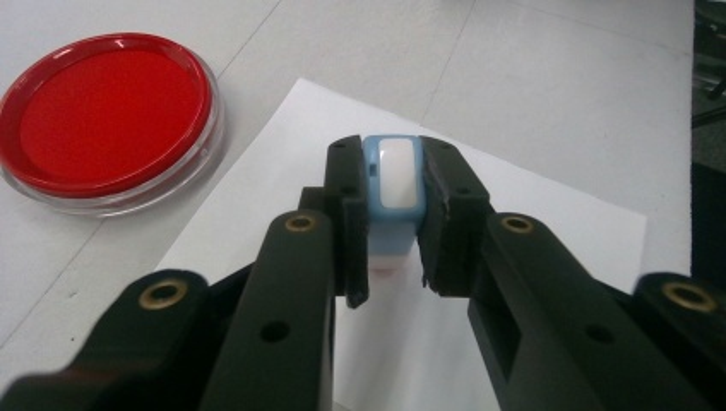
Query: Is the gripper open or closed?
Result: The gripper is closed around an object.
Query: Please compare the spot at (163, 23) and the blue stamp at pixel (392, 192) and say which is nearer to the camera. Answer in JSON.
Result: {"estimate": "blue stamp at pixel (392, 192)"}
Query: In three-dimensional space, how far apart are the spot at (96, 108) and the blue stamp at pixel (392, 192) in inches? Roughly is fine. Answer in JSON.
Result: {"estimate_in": 5}
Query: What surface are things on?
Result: They are on a light grey or white tabletop with thin seam lines.
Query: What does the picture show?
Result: A dark gripper holds a small blue-and-white object over a sheet of white paper, with a round red ink pad or dish nearby.
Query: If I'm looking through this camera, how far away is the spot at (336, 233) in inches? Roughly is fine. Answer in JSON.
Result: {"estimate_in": 3}
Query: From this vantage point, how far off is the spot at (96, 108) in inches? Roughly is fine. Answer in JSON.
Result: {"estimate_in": 6}
